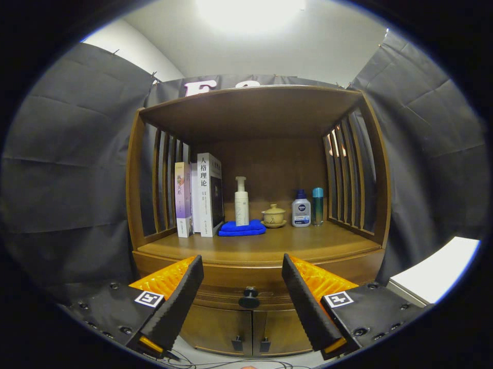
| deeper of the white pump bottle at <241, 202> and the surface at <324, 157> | the surface at <324, 157> |
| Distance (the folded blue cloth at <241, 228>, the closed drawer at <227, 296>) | 0.23 meters |
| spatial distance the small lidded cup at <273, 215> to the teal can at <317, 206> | 0.15 meters |
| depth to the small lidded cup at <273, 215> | 0.51 meters |
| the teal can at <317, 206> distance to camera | 0.51 meters |
